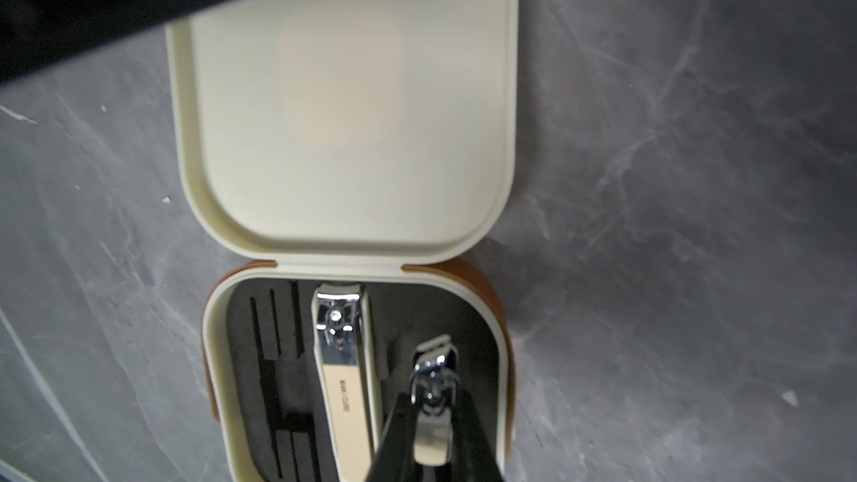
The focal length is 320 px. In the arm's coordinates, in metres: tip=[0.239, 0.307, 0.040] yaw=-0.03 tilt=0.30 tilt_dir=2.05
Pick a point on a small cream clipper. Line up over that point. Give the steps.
Small cream clipper: pixel (432, 429)
Where the gripper would land: (418, 413)
Error right in the image ≈ 0.006 m
Error up in the image ≈ 0.003 m
Image right, in the arm's axes = (cos(yaw), sin(yaw)) = (cos(-0.03), sin(-0.03)) = (1.000, -0.030)
Image up, in the arm's axes = (-sin(yaw), cos(yaw)) = (0.030, 1.000)
Move = error right * image right + error up * image up = 0.006 * (1.000, -0.030) + 0.003 * (0.030, 1.000) = (0.006, 0.003) m
New position = tip + move = (0.239, 0.307) + (0.006, 0.003) = (0.245, 0.310) m
Length of the move = sqrt(0.006^2 + 0.003^2) = 0.007 m
Already lined up (within 0.02 m)? 0.007 < 0.02, so yes
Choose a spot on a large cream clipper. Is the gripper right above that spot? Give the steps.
Large cream clipper: pixel (348, 396)
Where the gripper would land: (418, 413)
Error right in the image ≈ -0.027 m
Error up in the image ≈ -0.009 m (measured parallel to the ground, though from here the point appears above the landing spot)
Image right, in the arm's axes = (cos(yaw), sin(yaw)) = (cos(-0.03), sin(-0.03)) = (1.000, -0.030)
Image up, in the arm's axes = (-sin(yaw), cos(yaw)) = (0.030, 1.000)
Move = error right * image right + error up * image up = -0.027 * (1.000, -0.030) + (-0.009) * (0.030, 1.000) = (-0.027, -0.008) m
New position = tip + move = (0.239, 0.307) + (-0.027, -0.008) = (0.212, 0.299) m
Length of the move = sqrt((-0.027)^2 + (-0.008)^2) = 0.028 m
Lined up (within 0.02 m)? 0.028 >= 0.02, so no
